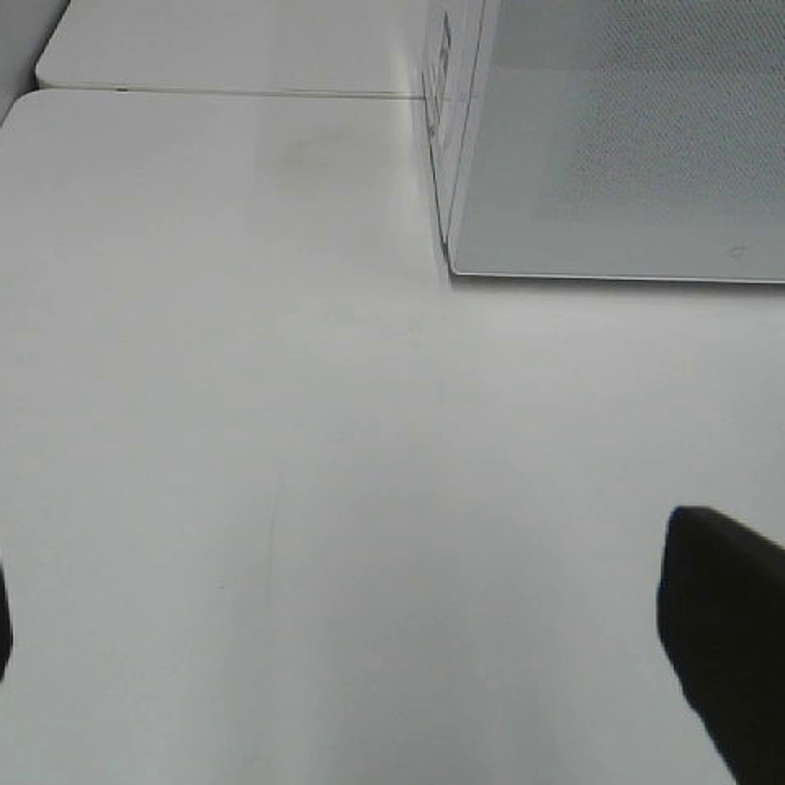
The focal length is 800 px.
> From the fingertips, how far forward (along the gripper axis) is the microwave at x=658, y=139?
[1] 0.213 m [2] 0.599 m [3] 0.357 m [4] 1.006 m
3
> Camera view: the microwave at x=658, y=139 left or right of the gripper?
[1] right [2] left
1
